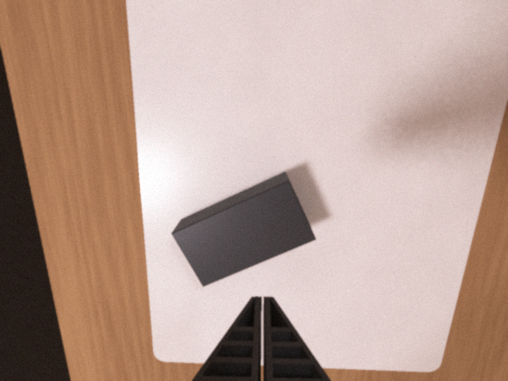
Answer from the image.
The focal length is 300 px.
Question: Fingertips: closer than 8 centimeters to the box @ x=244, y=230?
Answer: No.

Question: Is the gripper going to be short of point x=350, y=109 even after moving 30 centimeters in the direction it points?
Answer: No.

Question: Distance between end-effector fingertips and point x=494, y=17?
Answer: 28.5 centimeters.

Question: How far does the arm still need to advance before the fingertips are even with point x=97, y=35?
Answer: 16.9 centimeters.

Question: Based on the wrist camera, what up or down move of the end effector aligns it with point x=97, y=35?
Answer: 12.6 centimeters up.

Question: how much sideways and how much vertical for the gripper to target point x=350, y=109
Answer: 7.4 centimeters to the right and 6.8 centimeters up.

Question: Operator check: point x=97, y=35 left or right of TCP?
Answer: Left.

